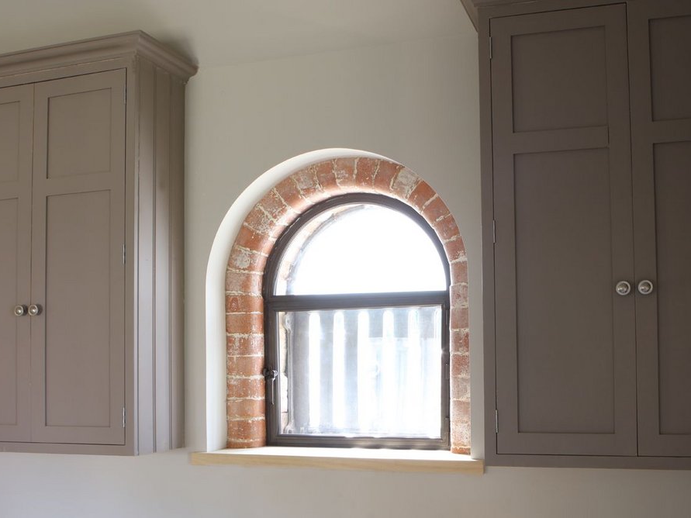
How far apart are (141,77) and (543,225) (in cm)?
150

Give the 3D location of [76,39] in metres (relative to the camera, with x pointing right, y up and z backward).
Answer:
(-1.01, 0.82, -3.25)

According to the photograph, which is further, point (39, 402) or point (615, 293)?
point (39, 402)

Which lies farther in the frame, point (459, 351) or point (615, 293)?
point (459, 351)

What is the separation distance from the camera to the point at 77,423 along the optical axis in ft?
9.78

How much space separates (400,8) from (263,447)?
1.70 m

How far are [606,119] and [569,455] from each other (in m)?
0.96

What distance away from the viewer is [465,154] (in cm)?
297

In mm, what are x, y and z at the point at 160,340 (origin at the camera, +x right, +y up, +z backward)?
(-667, -291, -3116)

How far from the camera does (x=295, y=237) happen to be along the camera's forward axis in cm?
345

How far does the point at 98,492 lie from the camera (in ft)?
11.0

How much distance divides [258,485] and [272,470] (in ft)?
0.26

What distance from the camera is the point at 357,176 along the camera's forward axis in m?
3.23

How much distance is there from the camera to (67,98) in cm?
310

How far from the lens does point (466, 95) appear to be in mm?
2991

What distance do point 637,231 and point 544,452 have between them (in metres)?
0.67

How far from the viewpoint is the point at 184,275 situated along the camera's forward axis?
328cm

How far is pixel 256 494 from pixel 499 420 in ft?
3.56

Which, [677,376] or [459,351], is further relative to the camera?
[459,351]

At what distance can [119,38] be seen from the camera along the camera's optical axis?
9.79 ft

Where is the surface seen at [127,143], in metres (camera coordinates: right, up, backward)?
(-0.75, 0.40, -3.00)
